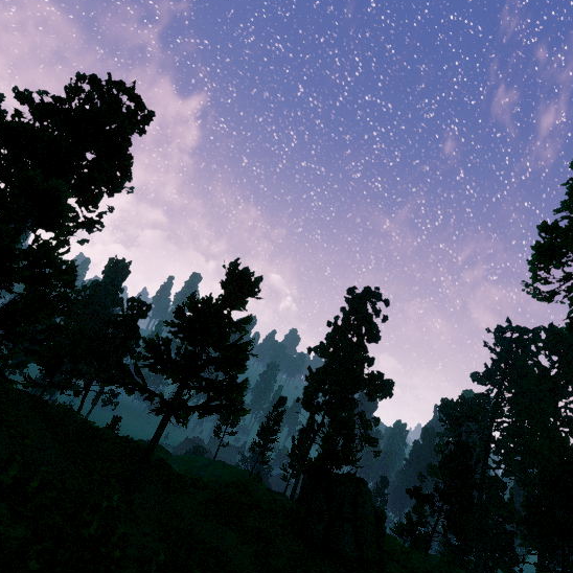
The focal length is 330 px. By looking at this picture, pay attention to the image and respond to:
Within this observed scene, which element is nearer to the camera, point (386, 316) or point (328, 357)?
point (328, 357)

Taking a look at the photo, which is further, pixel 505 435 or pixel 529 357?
pixel 529 357

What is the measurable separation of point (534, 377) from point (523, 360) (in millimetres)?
4197

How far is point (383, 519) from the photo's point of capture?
56.1 ft

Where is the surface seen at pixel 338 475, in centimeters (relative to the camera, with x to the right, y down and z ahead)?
(294, 1078, 1880)

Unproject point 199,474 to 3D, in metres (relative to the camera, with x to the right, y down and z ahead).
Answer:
(-16.31, 35.11, 61.69)

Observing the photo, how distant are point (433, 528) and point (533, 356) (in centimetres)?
5140

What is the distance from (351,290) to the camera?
204 ft

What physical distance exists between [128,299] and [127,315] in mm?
2545

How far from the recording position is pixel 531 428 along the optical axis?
67.4 meters

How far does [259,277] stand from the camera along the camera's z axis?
16773 mm

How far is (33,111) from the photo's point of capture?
23.8 metres

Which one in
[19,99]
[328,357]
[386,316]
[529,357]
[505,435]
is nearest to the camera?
[19,99]

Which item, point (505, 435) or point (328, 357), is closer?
point (328, 357)

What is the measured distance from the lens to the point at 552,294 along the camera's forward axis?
18797 millimetres

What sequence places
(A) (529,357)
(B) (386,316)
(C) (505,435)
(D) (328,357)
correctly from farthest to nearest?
(A) (529,357) > (C) (505,435) > (B) (386,316) > (D) (328,357)

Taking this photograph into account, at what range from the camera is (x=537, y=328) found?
7477 centimetres

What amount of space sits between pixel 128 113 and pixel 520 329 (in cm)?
8475

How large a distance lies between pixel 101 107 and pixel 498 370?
8318 cm

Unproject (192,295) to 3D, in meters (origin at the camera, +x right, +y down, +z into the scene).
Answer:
(-4.83, 0.49, 17.27)

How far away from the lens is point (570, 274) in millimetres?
19767

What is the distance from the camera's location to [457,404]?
68.9 metres

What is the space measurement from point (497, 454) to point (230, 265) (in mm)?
84866
